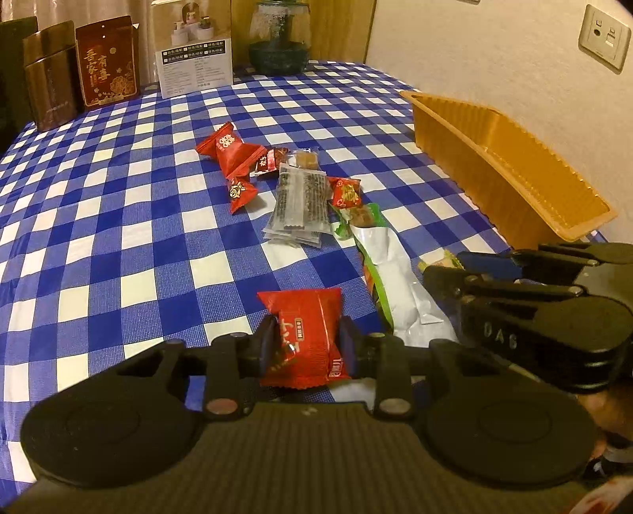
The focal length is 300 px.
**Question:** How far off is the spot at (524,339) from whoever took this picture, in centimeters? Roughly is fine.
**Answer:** 9

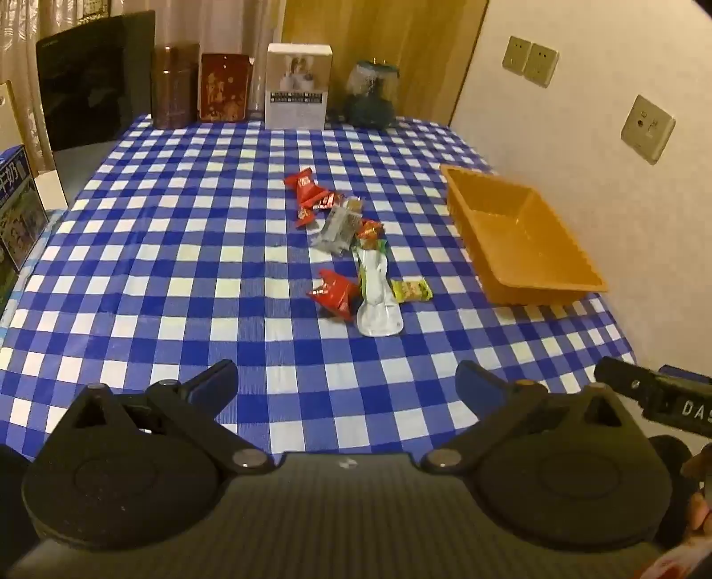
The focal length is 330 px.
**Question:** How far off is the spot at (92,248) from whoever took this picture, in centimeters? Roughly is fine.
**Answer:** 34

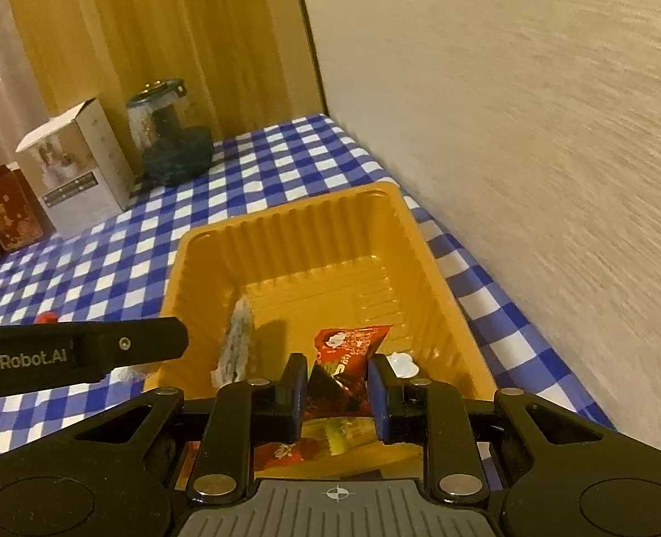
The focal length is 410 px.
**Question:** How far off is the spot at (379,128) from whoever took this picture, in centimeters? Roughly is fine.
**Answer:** 52

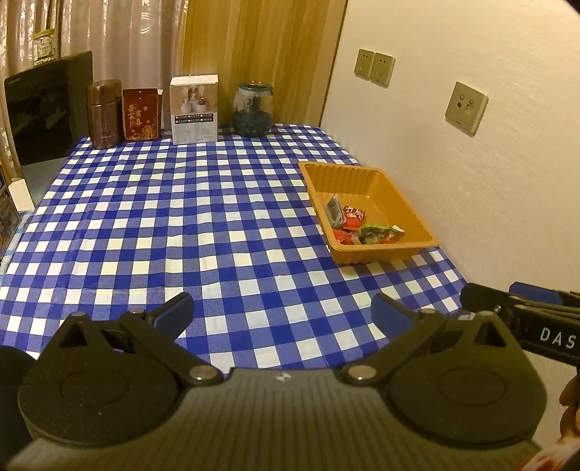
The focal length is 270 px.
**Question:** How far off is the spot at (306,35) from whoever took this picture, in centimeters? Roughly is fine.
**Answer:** 72

